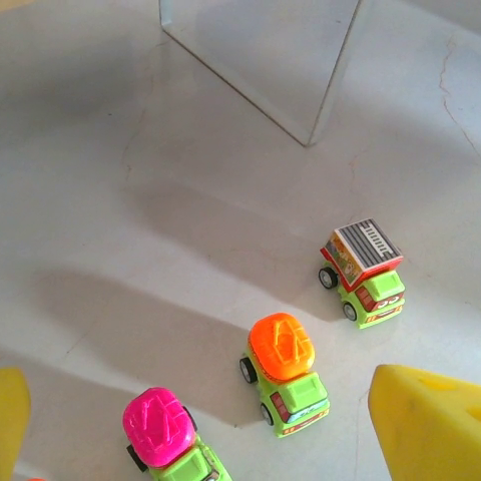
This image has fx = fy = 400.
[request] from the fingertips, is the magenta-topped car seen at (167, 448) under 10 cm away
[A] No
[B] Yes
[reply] B
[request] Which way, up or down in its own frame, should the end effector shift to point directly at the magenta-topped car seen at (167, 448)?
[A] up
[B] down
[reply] B
